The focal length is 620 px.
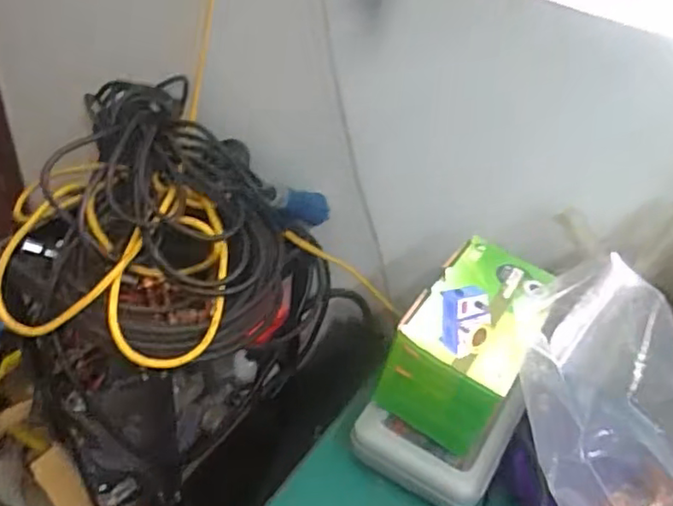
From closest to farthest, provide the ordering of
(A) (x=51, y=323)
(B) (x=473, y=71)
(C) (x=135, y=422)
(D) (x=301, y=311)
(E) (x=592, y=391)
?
(E) (x=592, y=391) → (A) (x=51, y=323) → (B) (x=473, y=71) → (C) (x=135, y=422) → (D) (x=301, y=311)

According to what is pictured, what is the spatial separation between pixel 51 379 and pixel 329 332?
493 mm

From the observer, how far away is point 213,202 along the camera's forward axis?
0.869m

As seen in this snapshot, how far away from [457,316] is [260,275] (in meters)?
0.323

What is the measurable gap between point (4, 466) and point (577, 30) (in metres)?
1.338

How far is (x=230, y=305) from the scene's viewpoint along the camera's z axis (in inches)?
30.76

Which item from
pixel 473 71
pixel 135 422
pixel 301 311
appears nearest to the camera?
pixel 473 71

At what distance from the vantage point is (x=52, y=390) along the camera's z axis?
42.92 inches

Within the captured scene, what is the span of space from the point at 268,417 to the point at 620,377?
775mm

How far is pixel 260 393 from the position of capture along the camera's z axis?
1136mm

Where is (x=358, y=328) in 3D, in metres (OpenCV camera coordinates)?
(0.039, 0.135, 1.103)

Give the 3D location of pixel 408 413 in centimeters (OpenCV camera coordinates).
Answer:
(6.7, 14.9, 57.5)

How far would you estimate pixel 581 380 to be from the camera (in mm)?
463

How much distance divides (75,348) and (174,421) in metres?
0.258

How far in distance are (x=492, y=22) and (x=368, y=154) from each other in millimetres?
308

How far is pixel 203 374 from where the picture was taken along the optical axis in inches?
43.66

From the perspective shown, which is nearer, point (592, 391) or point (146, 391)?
point (592, 391)

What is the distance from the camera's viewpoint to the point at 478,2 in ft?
2.533

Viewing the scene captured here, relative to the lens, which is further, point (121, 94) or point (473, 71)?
point (121, 94)

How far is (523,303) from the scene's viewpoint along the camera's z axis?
0.573 metres

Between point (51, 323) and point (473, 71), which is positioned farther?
point (473, 71)

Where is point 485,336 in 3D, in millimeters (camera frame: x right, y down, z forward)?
(130, 73, 539)

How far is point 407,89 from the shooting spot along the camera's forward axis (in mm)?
930
